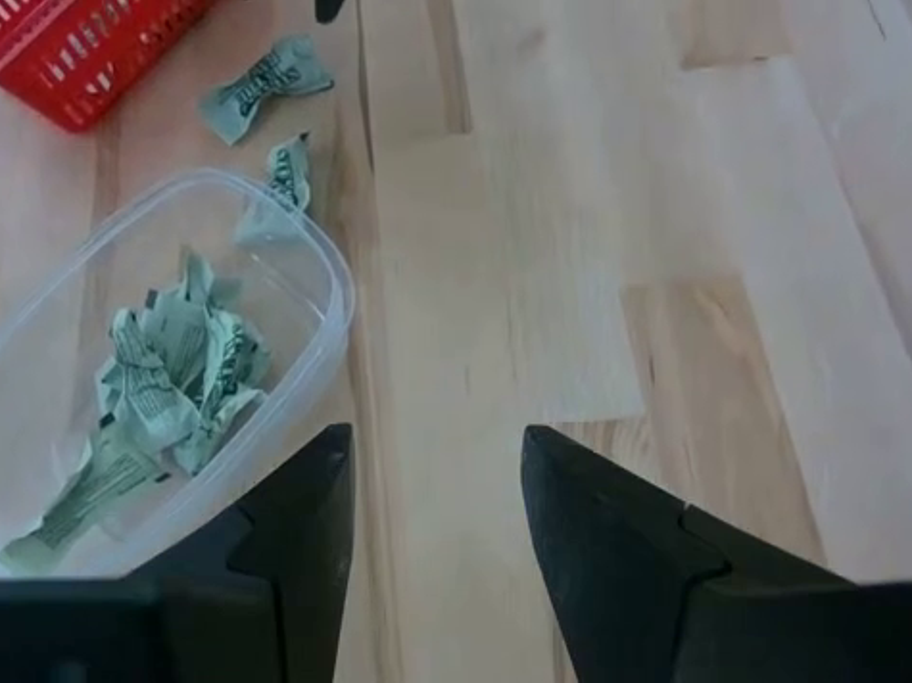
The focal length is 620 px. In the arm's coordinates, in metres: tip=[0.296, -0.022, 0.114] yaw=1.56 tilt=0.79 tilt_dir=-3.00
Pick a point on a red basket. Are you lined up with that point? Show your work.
Red basket: pixel (64, 47)
Going straight down, the gripper lands at: (466, 535)
Gap right in the image ≈ -0.153 m
Gap up in the image ≈ 0.194 m
Image right, in the arm's axes = (cos(yaw), sin(yaw)) = (cos(1.56), sin(1.56)) = (0.011, 1.000)
Image up, in the arm's axes = (-sin(yaw), cos(yaw)) = (-1.000, 0.011)
Move = gap right × image right + gap up × image up = -0.153 × (0.011, 1.000) + 0.194 × (-1.000, 0.011) = (-0.196, -0.151) m
Target = tip + move = (0.296, -0.022) + (-0.196, -0.151) = (0.100, -0.173) m
Length of the move = √((-0.196)² + (-0.151)²) = 0.247 m
Lined up (within 0.02 m)? 0.247 ≥ 0.02, so no
